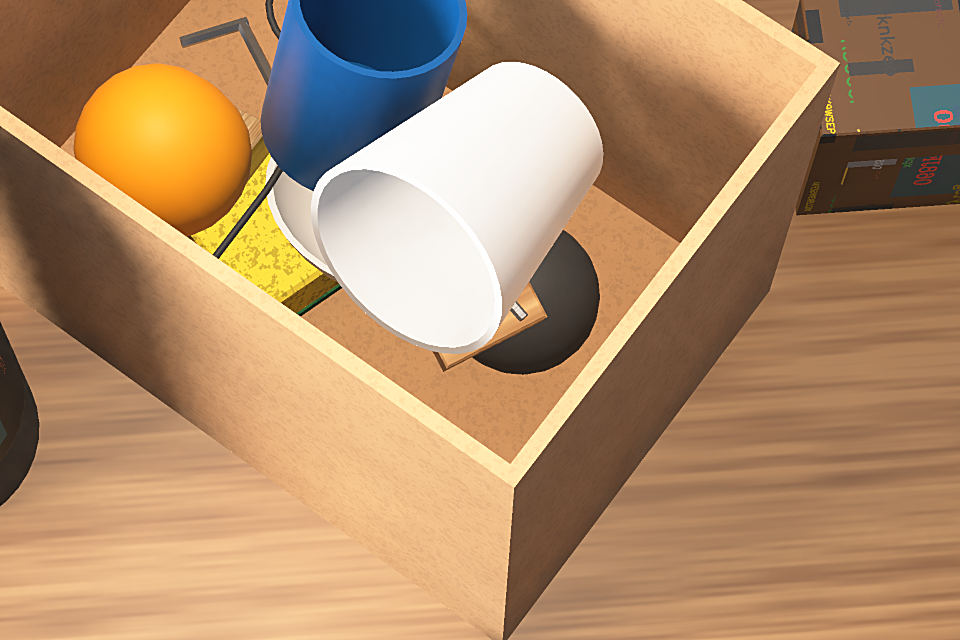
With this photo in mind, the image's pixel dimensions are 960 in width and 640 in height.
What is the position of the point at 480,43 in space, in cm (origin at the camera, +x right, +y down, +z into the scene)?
(0.0, -11.9, 110.0)

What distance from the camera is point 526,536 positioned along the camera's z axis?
0.953 meters

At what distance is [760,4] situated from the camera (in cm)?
118.4

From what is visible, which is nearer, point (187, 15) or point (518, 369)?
point (518, 369)

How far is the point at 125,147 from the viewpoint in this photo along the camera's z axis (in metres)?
1.020

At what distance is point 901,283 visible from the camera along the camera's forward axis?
3.719 feet

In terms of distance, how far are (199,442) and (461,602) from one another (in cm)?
13.9

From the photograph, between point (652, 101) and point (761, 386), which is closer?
point (652, 101)

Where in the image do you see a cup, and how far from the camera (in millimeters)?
(487, 176), 907 millimeters

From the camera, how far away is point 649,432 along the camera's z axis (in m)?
1.071

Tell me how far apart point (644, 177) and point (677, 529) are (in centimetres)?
15.2

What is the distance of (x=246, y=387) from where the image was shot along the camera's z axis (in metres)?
0.993

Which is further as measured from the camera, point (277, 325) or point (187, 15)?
point (187, 15)

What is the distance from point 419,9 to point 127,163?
13.1 centimetres

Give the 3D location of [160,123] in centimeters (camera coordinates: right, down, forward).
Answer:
(-12.7, -7.8, 102.0)

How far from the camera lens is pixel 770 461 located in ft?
3.618

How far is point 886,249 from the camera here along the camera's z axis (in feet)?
3.738

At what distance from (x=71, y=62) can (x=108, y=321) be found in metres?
0.126
